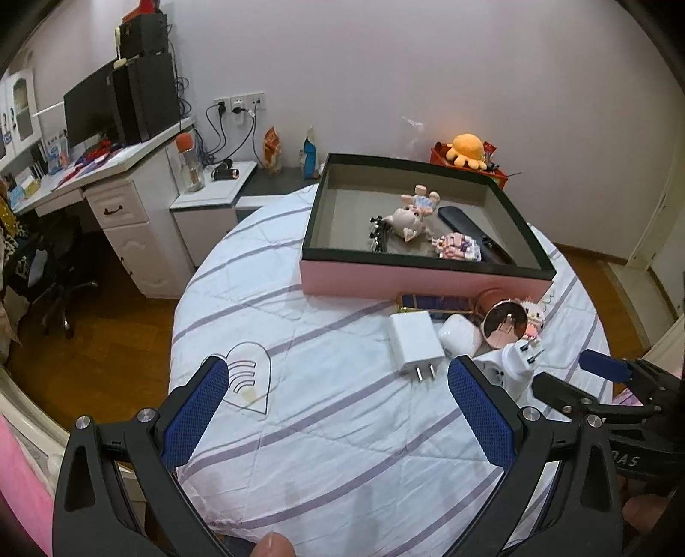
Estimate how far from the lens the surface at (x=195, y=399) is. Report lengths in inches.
Somewhere near 3 inches.
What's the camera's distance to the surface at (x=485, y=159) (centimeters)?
Somewhere near 104 centimeters.
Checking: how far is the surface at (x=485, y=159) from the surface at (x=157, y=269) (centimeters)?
Looks like 162 centimeters.
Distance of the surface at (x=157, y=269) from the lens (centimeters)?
I'd say 98 centimeters.
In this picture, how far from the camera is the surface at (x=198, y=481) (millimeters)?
The surface at (x=198, y=481) sits about 139 millimeters away.
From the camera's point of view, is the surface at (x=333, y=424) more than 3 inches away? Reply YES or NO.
YES.
